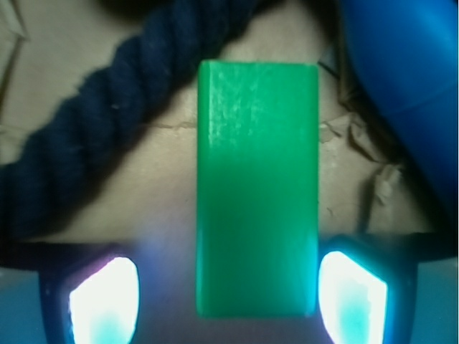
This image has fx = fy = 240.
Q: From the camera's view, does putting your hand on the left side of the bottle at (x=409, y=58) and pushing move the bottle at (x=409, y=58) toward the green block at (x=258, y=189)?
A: no
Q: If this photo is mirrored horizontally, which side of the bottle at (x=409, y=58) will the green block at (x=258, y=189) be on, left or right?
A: right
